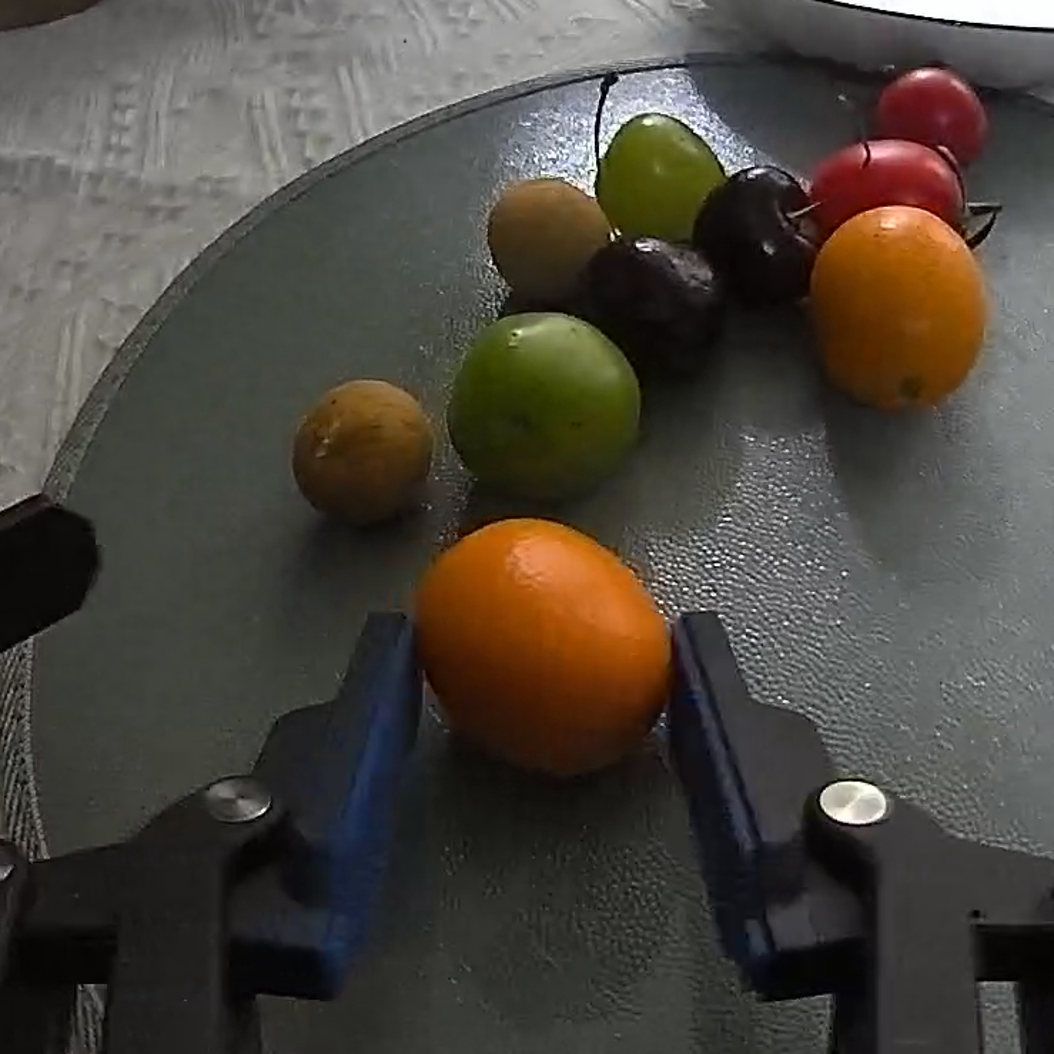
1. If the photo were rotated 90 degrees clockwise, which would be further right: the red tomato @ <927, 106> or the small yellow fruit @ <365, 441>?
The red tomato.
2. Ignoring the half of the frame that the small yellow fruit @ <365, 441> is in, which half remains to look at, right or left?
Right.
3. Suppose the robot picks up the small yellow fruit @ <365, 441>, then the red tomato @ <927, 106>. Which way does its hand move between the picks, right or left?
Right.
